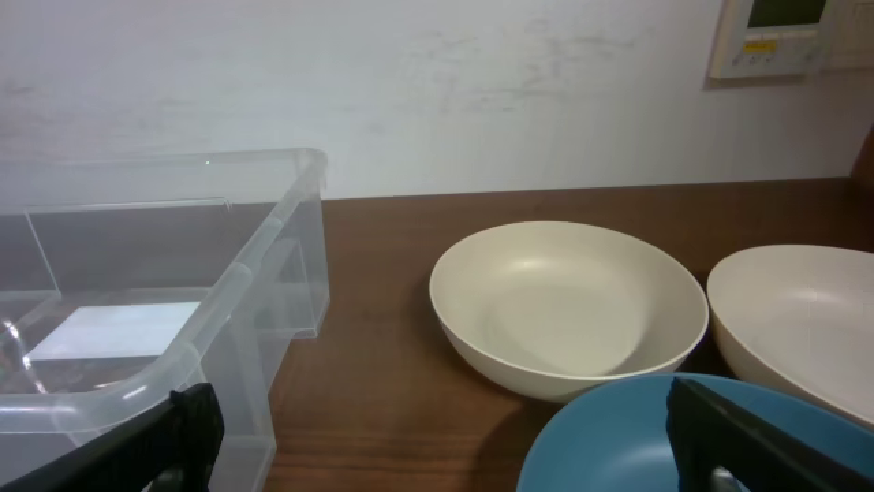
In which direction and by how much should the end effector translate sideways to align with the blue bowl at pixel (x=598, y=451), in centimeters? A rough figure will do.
9 centimeters right, roughly.
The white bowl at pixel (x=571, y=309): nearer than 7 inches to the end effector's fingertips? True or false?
false
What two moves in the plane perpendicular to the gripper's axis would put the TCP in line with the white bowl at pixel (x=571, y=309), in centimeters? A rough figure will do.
Go 12 centimeters right and 14 centimeters down.
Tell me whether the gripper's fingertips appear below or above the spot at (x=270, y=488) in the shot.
The gripper's fingertips appear above the spot at (x=270, y=488) in the shot.
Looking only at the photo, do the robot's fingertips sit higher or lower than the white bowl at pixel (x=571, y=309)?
The robot's fingertips are lower in the photo.
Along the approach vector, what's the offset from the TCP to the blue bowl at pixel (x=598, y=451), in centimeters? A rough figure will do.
About 11 centimeters along the axis.
